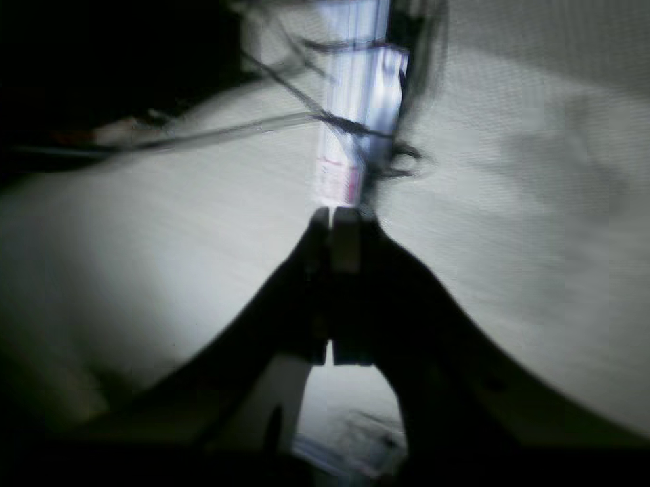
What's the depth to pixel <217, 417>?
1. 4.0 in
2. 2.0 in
2. 2.0 in
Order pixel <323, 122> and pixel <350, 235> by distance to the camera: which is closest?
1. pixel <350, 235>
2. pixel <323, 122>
1. pixel <350, 235>
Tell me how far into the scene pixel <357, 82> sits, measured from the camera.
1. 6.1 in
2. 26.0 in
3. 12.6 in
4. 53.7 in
1. 6.1 in
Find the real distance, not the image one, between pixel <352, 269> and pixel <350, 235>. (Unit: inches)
0.4 in
